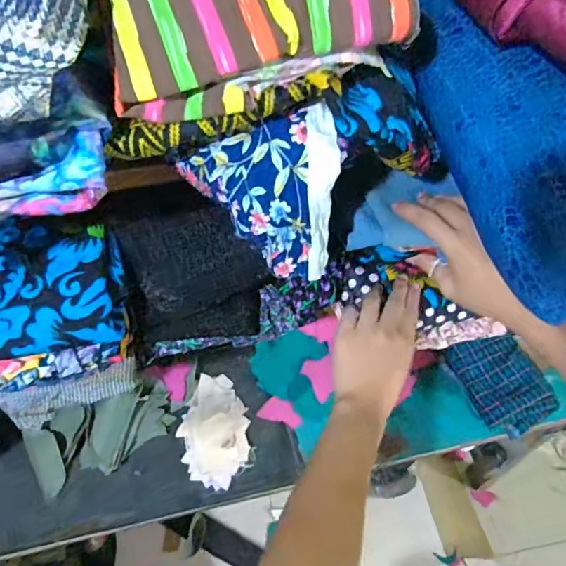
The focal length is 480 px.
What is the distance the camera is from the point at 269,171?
32.5cm

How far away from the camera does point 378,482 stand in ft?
4.050

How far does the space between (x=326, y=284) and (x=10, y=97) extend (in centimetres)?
34.8

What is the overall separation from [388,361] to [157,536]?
1.077 metres

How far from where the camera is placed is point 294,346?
2.666 feet

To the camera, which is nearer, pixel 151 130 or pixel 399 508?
pixel 151 130

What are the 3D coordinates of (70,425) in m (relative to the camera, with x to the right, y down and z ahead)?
(-0.327, 0.219, 0.737)

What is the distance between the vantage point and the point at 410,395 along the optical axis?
800 millimetres

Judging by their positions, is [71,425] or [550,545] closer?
[71,425]

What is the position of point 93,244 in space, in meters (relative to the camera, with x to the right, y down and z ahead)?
(-0.173, -0.036, 0.437)

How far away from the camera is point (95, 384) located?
0.494 metres

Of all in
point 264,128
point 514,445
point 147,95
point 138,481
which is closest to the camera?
point 147,95

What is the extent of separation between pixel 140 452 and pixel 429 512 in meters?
0.862

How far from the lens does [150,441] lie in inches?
28.13

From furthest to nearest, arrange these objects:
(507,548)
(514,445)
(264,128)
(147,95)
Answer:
(507,548) > (514,445) > (264,128) > (147,95)

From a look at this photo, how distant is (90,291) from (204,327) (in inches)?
5.23

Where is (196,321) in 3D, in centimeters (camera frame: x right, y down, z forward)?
(-9.2, 4.1, 50.7)

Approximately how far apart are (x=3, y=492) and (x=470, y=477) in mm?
1123

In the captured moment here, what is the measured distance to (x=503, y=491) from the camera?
4.149 feet

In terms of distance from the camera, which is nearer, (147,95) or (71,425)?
(147,95)

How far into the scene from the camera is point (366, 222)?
422mm

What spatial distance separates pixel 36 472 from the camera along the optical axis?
0.687 metres

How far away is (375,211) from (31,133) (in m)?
0.275
